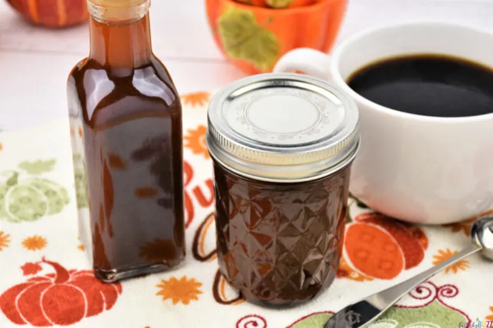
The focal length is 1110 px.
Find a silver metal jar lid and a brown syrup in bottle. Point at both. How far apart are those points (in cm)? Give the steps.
Silver metal jar lid: at (282, 128), depth ≈ 50.6 cm
Brown syrup in bottle: at (129, 151), depth ≈ 52.5 cm
Offset in the image plane ≈ 7.3 cm
Depth offset = 52.5 - 50.6 = 1.9 cm
Straight-line distance = sqrt(offset in the image plane^2 + depth offset^2) = sqrt(7.3^2 + 1.9^2) = 7.5 cm
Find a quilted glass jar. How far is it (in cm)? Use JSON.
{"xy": [281, 183], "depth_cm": 49.7}
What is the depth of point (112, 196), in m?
0.536
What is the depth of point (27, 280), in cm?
55.6
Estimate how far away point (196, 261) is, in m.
0.577
